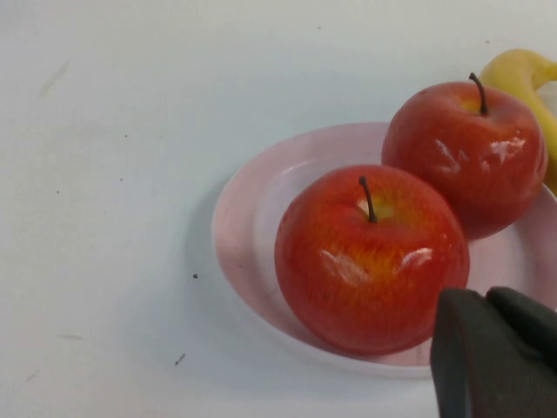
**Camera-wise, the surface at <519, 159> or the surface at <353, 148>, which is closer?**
the surface at <519, 159>

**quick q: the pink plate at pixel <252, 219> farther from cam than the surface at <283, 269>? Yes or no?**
yes

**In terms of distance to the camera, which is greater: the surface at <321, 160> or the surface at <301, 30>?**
the surface at <301, 30>

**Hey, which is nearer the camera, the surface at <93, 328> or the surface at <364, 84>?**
the surface at <93, 328>

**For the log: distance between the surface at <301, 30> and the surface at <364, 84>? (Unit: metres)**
roughly 0.120 metres

